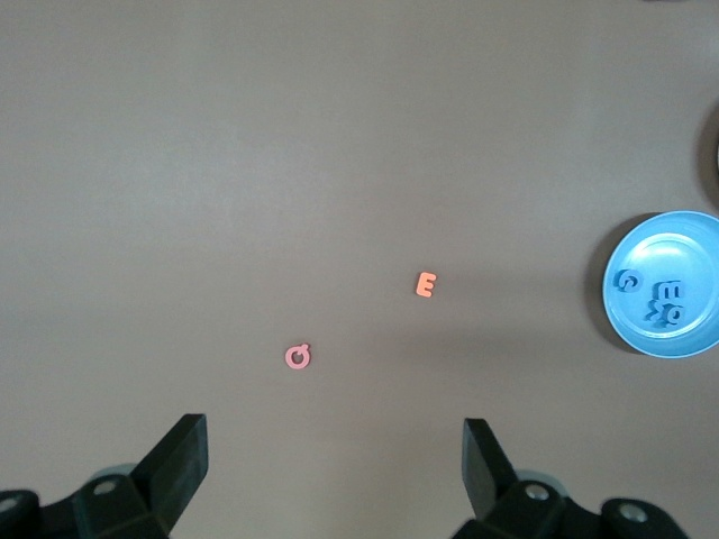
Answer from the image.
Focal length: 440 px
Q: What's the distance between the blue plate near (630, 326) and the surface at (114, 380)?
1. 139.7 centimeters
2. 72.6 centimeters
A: 2.
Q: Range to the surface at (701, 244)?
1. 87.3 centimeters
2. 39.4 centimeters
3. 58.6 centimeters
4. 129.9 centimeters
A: 3.
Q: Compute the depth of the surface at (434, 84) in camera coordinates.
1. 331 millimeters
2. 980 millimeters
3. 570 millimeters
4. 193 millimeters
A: 3.
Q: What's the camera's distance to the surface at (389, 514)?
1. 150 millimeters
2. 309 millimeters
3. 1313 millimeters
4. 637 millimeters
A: 4.
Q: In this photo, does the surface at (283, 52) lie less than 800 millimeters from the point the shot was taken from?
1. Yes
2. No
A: 1.
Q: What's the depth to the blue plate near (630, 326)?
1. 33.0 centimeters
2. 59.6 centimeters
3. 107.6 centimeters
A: 2.
